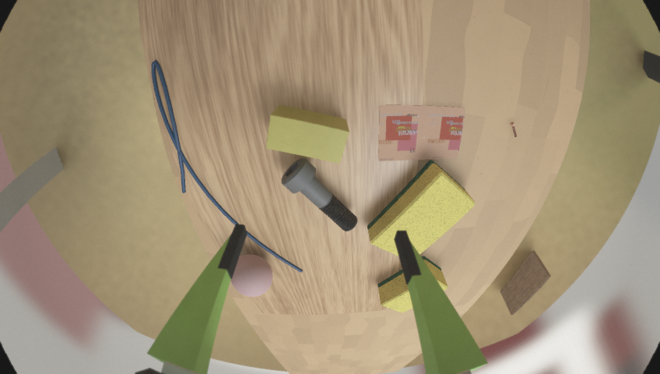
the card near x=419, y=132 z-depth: 193 mm.
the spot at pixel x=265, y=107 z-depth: 182 mm.
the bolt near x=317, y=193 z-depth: 202 mm.
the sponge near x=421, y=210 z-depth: 209 mm.
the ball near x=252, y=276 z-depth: 243 mm.
